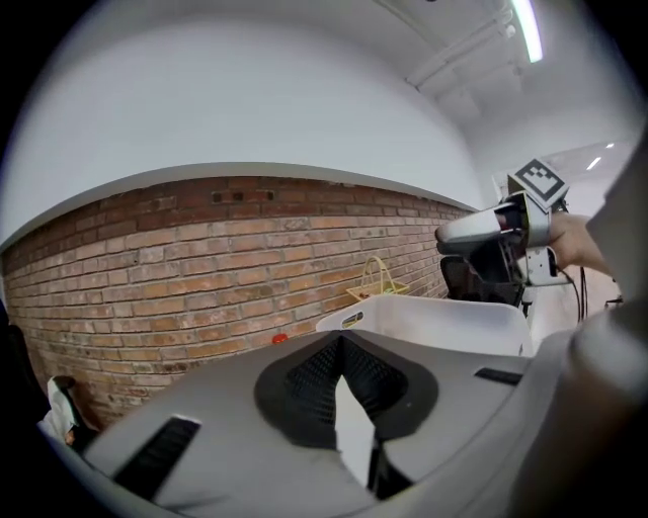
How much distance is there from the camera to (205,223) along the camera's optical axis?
416 mm

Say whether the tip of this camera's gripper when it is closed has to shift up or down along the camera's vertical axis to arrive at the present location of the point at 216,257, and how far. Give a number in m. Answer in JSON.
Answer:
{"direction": "up", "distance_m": 0.044}

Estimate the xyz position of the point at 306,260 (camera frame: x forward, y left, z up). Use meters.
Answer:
(0.580, 0.107, -0.022)

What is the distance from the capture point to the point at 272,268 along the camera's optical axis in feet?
1.708

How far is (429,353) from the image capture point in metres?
0.064

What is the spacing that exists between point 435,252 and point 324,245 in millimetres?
916

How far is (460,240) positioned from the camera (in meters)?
0.153

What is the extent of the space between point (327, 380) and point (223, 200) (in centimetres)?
59.1

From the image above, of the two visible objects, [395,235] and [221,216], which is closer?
[221,216]

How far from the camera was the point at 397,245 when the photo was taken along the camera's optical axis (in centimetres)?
82.4

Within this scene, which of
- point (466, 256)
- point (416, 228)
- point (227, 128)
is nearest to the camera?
point (466, 256)

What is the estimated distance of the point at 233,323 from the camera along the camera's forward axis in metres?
0.443

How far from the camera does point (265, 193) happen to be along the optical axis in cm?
51.5

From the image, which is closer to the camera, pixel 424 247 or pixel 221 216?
pixel 221 216

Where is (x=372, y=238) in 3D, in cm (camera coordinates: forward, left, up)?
(73.8, -18.7, 8.1)

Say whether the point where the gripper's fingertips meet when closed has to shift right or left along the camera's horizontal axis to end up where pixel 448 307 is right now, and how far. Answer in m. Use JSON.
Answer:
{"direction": "right", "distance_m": 0.249}

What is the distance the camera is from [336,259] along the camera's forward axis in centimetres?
64.0

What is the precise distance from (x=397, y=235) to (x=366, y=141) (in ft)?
1.689

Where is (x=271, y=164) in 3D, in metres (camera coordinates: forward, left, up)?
(0.407, 0.191, 0.277)

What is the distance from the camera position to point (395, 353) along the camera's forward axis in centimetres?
7.0

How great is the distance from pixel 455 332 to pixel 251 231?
0.652 m

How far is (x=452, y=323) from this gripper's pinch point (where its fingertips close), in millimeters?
321

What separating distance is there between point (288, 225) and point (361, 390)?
54.9 centimetres

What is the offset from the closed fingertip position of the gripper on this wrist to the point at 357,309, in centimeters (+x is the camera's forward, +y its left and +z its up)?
(27.9, -5.5, -9.2)

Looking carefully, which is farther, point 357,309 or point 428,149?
point 428,149

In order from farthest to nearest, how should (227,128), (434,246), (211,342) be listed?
(434,246) > (211,342) > (227,128)

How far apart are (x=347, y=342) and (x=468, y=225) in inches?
7.27
